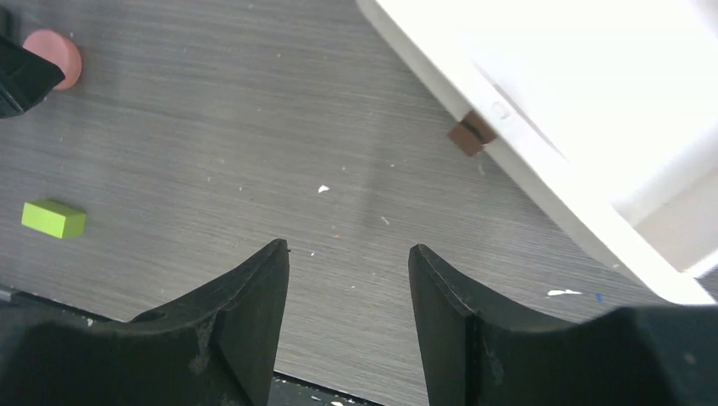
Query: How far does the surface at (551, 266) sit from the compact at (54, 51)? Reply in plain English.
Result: Straight-line distance, the compact at (54, 51) to the surface at (551, 266): 513 millimeters.
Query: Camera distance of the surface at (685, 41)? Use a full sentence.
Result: The estimated depth of the surface at (685, 41) from the camera is 214 millimeters.
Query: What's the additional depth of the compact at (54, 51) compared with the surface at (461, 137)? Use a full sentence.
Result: Along the depth axis, the compact at (54, 51) lies beyond the surface at (461, 137) by 147 millimeters.
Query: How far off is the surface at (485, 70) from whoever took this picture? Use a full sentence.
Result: From the lens, the surface at (485, 70) is about 233 millimeters away.
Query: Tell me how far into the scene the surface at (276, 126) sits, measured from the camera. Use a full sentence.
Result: In camera coordinates, the surface at (276, 126) has a depth of 346 millimeters.
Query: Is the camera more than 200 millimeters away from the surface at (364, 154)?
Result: Yes.
